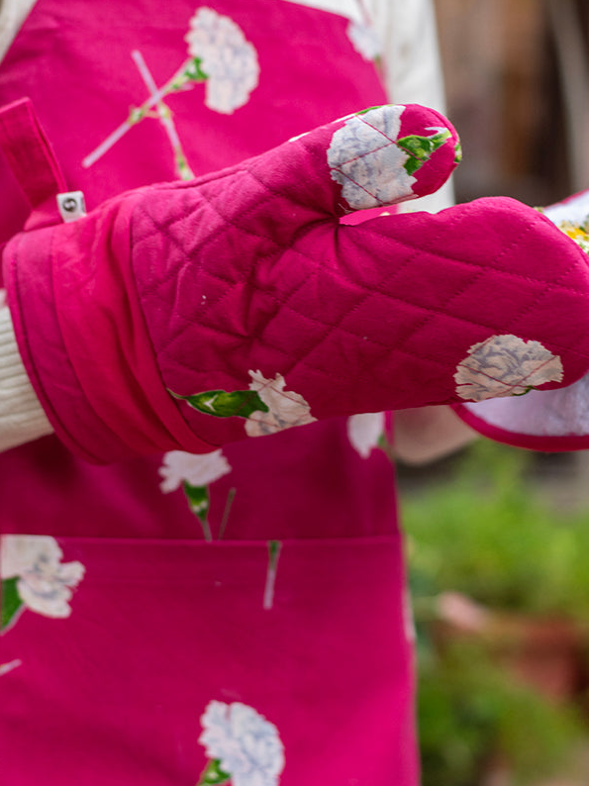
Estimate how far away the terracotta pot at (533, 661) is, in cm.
264.6
